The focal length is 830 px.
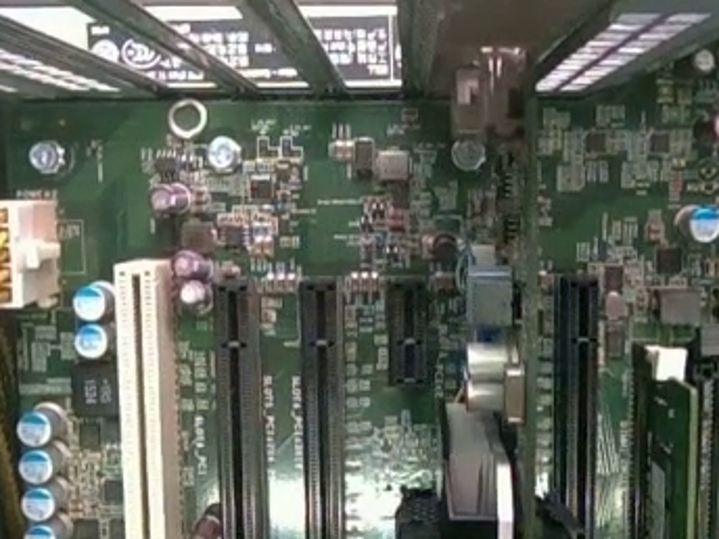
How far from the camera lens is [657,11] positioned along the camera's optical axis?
0.100 metres

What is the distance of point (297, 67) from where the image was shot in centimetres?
15.9

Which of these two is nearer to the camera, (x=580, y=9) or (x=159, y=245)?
(x=580, y=9)

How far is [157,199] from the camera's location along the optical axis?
0.635ft

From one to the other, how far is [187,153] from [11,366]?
6.6 centimetres

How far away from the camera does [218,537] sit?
20.7 cm

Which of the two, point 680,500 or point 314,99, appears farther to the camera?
point 314,99

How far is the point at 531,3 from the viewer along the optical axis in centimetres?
9.8

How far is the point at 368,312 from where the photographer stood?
0.202 metres

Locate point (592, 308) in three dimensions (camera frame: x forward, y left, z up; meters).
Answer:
(0.193, -0.056, -0.009)

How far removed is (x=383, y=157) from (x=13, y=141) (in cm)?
8.8

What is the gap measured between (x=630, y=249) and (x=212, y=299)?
10.2cm

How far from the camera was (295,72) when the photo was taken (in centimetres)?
17.1

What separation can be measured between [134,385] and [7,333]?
37mm

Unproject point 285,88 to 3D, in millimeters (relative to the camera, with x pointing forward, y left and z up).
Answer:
(191, 17, 41)

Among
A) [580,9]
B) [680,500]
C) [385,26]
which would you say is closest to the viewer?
[580,9]

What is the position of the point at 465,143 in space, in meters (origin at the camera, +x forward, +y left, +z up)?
(0.195, -0.025, 0.030)

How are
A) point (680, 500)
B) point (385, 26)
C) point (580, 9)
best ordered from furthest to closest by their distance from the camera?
point (385, 26) > point (680, 500) > point (580, 9)

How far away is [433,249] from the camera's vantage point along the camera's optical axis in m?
0.199

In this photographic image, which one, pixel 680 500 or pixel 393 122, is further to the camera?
pixel 393 122

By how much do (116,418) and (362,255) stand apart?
7.2 cm

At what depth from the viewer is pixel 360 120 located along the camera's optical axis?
198 millimetres

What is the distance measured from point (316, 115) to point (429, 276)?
4.7 cm
